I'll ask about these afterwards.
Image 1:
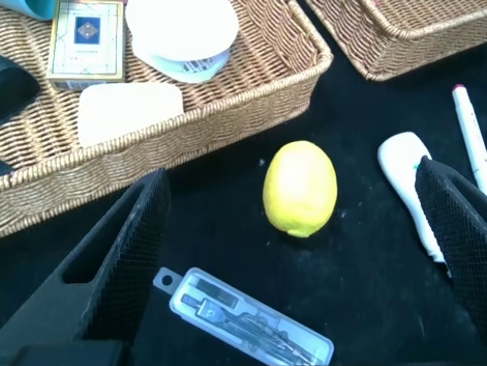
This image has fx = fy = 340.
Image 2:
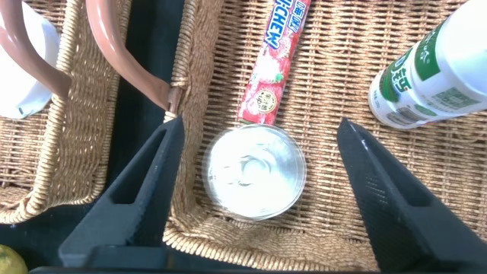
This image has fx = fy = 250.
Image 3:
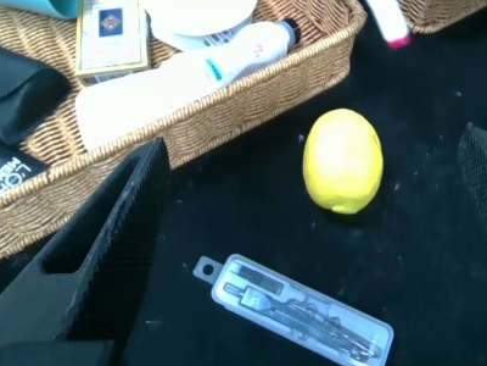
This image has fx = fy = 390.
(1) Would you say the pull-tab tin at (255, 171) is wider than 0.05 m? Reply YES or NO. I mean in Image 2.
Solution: YES
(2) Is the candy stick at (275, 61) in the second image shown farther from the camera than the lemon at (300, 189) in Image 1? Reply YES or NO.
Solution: NO
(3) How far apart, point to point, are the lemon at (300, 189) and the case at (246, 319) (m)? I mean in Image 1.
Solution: Around 0.106 m
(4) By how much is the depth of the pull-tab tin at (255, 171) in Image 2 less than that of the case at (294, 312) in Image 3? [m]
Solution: 0.094 m
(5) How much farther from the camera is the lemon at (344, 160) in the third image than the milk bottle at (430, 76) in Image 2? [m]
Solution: 0.151 m
